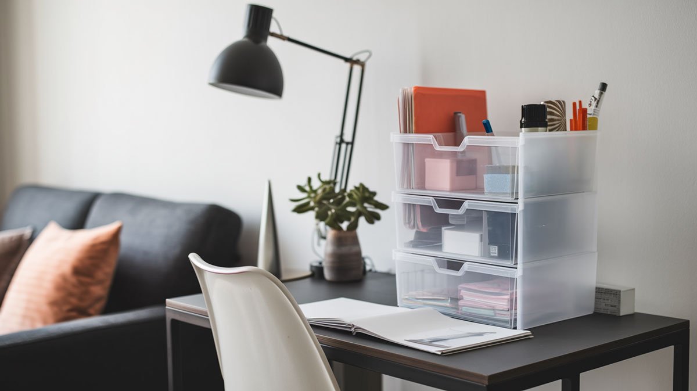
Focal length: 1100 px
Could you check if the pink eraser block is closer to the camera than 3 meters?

yes

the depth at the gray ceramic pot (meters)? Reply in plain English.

I'd estimate 2.16 meters.

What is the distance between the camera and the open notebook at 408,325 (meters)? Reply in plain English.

Approximately 1.73 meters.

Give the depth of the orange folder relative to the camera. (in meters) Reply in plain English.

1.92 meters from the camera.

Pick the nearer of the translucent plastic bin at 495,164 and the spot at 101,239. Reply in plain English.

Looks like the translucent plastic bin at 495,164.

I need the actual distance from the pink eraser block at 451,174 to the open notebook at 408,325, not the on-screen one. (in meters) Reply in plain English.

My estimate is 0.27 meters.

